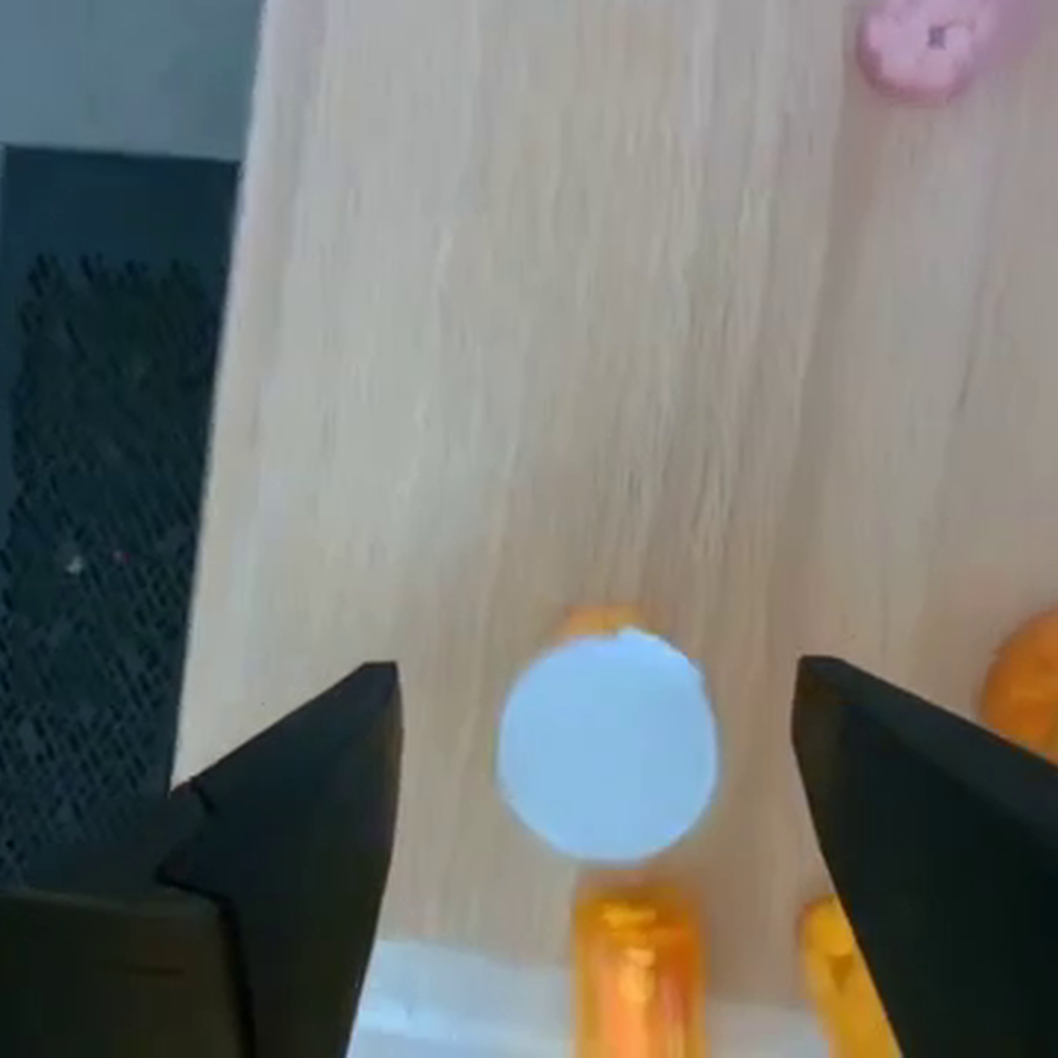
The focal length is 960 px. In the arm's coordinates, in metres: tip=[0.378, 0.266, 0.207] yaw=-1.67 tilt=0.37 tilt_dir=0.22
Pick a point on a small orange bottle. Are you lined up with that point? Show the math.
Small orange bottle: pixel (609, 745)
Going straight down, the gripper lands at: (597, 701)
Error right in the image ≈ 0.001 m
Error up in the image ≈ -0.005 m
Image right, in the arm's axes = (cos(yaw), sin(yaw)) = (cos(-1.67), sin(-1.67)) = (-0.099, -0.995)
Image up, in the arm's axes = (-sin(yaw), cos(yaw)) = (0.995, -0.099)
Move = error right × image right + error up × image up = 0.001 × (-0.099, -0.995) + (-0.005) × (0.995, -0.099) = (-0.005, -0.001) m
New position = tip + move = (0.378, 0.266) + (-0.005, -0.001) = (0.373, 0.265) m
Distance to move = √((-0.005)² + (-0.001)²) = 0.005 m
Lined up (within 0.02 m)? 0.005 < 0.02, so yes
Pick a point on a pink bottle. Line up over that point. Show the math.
Pink bottle: pixel (927, 45)
Going straight down, the gripper lands at: (597, 701)
Error right in the image ≈ 0.054 m
Error up in the image ≈ 0.102 m
Image right, in the arm's axes = (cos(yaw), sin(yaw)) = (cos(-1.67), sin(-1.67)) = (-0.099, -0.995)
Image up, in the arm's axes = (-sin(yaw), cos(yaw)) = (0.995, -0.099)
Move = error right × image right + error up × image up = 0.054 × (-0.099, -0.995) + 0.102 × (0.995, -0.099) = (0.096, -0.064) m
New position = tip + move = (0.378, 0.266) + (0.096, -0.064) = (0.474, 0.202) m
Distance to move = √(0.096² + (-0.064)²) = 0.115 m
Lined up already (within 0.02 m)? 0.115 ≥ 0.02, so no
